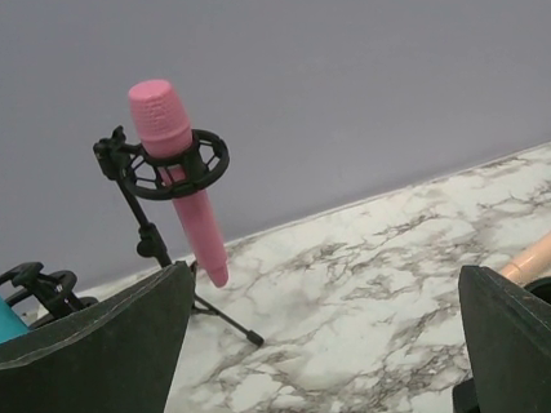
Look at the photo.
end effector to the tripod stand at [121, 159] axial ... 10 inches
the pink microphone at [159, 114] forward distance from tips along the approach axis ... 10 inches
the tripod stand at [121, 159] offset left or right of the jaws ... Left: 8 inches
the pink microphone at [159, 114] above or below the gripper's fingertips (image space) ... Above
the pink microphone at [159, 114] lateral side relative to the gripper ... Left
